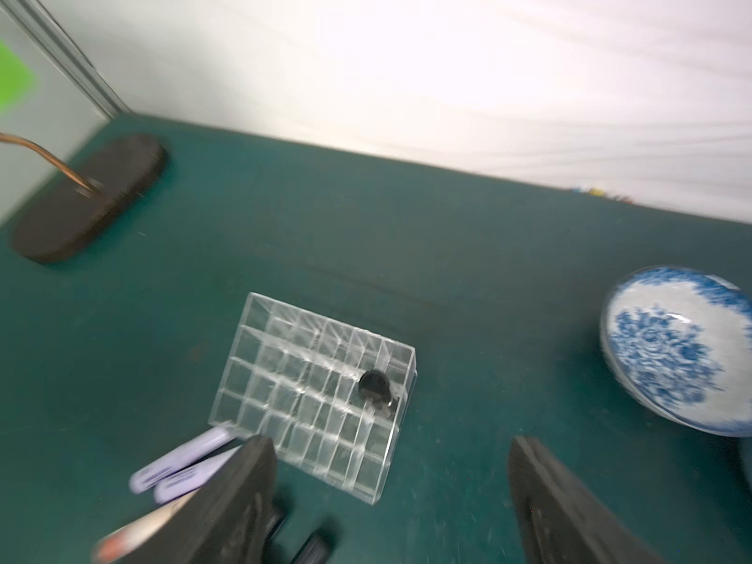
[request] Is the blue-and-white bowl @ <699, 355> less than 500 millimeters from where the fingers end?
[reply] Yep
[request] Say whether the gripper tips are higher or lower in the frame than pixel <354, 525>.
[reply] Higher
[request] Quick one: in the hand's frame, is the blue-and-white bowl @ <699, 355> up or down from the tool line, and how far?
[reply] Down 85 millimeters
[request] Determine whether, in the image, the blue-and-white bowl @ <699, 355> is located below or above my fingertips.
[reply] Above
